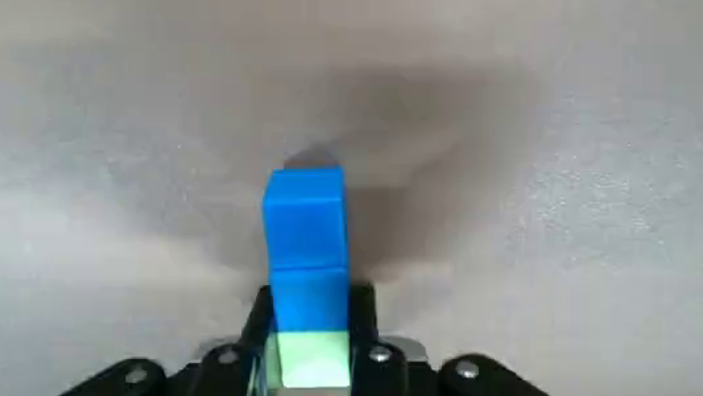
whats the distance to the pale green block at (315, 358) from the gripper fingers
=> About 2.4 cm
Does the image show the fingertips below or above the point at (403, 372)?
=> Above
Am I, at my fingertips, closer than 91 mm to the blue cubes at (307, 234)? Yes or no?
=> Yes
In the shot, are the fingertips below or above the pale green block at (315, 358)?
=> Above
